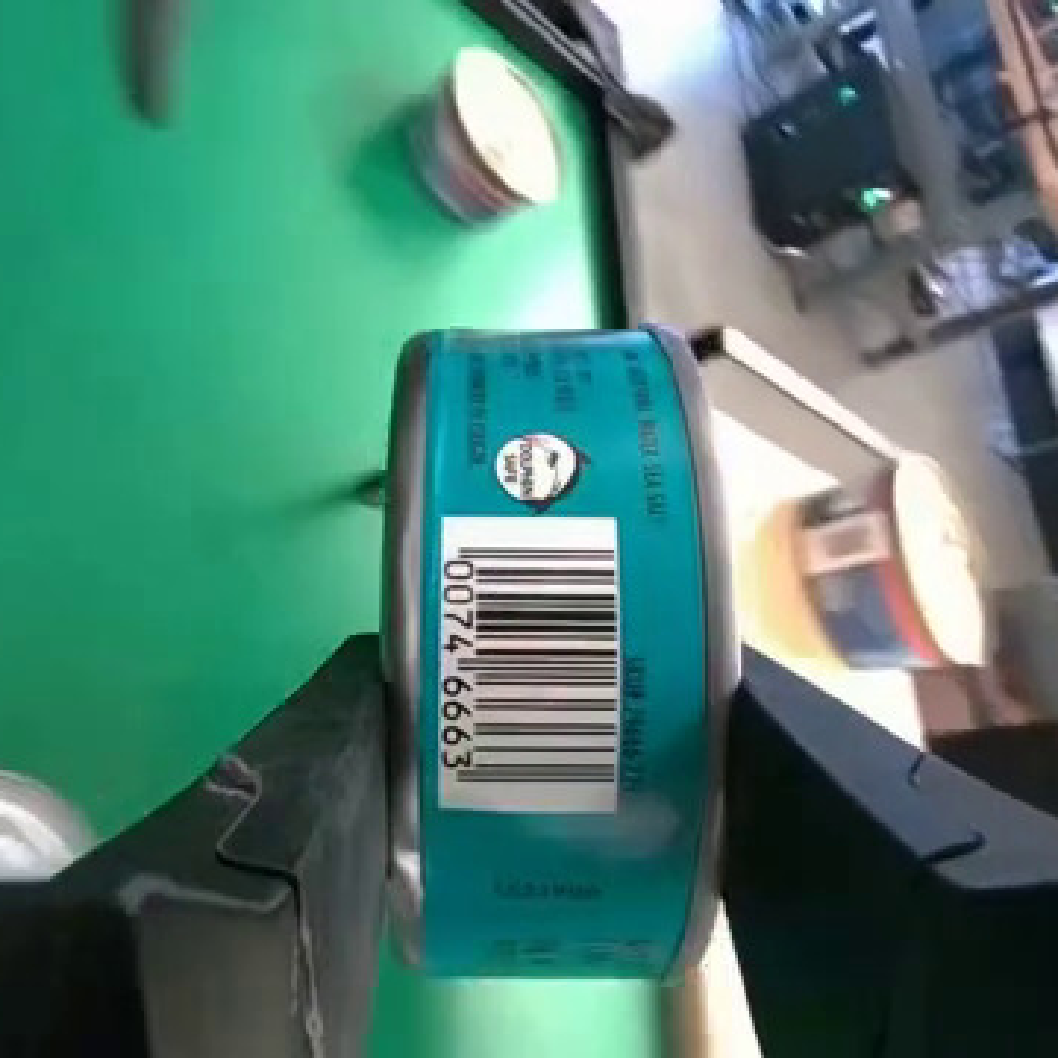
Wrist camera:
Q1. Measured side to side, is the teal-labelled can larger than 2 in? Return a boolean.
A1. false

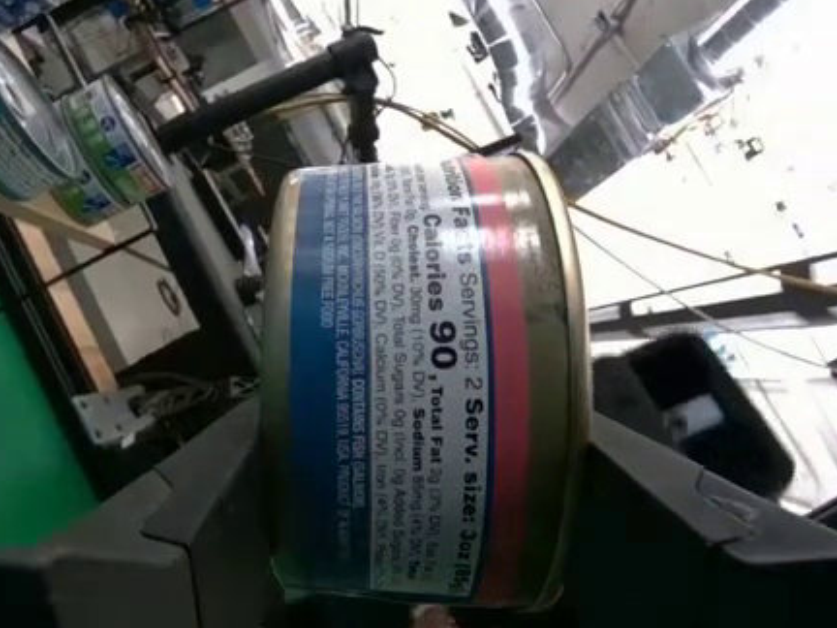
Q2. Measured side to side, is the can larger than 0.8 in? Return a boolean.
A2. true

